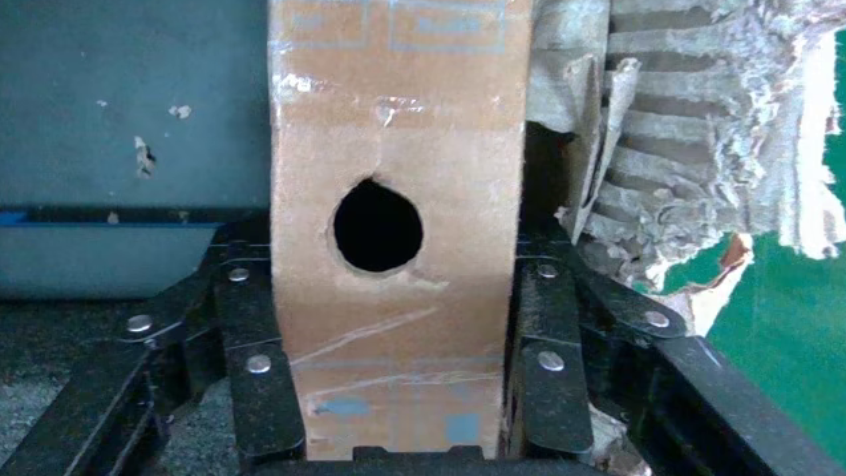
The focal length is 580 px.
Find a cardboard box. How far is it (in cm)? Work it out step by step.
Location: (392, 101)
Endpoints: (272, 160), (522, 160)
Span in pixels = 522 - 272 = 250 px
Physical span ≈ 4.7 cm
Depth = focal length · physical span / span in pixels = 580 · 4.7 / 250 = 10.9 cm
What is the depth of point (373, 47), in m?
0.104
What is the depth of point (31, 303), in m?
0.298
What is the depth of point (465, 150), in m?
0.109
